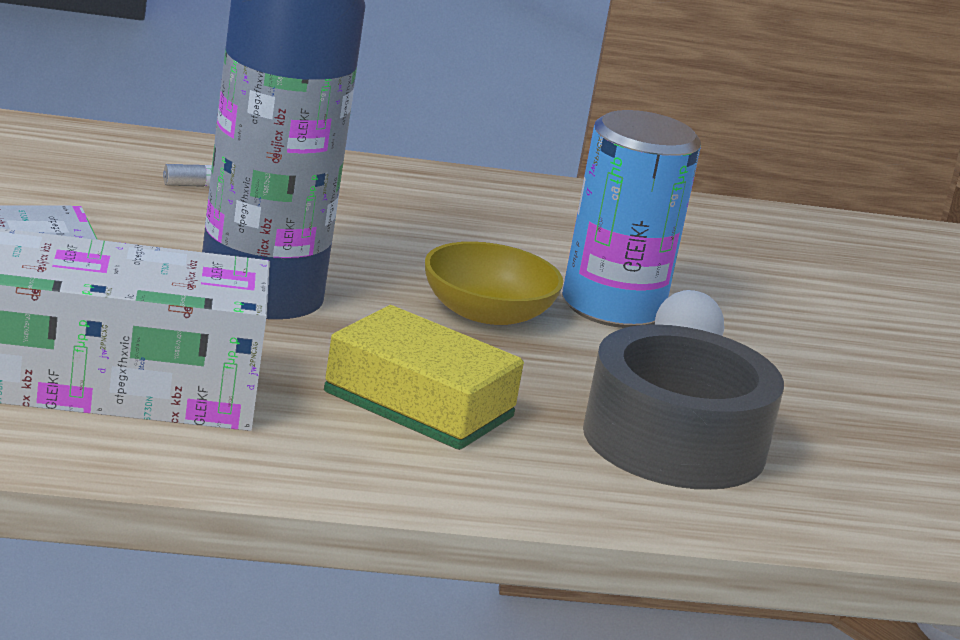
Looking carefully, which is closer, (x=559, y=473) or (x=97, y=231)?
(x=559, y=473)

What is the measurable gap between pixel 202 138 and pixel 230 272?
1.257ft

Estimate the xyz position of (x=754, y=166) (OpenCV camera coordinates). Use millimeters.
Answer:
(305, -171, 2434)

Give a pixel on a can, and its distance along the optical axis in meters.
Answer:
(630, 217), 1.322 meters

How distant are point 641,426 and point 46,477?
1.033ft

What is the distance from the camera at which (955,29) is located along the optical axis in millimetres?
2385

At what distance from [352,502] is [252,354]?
0.318ft

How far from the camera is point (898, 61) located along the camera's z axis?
239.5 cm

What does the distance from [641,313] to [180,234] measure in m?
0.294

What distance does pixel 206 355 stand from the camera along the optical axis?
113.9cm

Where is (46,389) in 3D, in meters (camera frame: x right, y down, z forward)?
(-0.226, 0.036, 1.142)

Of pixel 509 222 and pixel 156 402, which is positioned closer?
pixel 156 402

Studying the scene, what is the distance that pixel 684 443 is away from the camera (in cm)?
116.9

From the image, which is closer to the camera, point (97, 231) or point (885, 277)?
point (97, 231)

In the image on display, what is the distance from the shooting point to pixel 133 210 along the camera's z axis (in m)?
1.402

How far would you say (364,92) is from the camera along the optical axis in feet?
13.874

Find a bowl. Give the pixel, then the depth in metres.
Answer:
[492, 281], 1.371 metres

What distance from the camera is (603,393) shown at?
3.909ft

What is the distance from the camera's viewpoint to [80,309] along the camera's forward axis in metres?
1.123
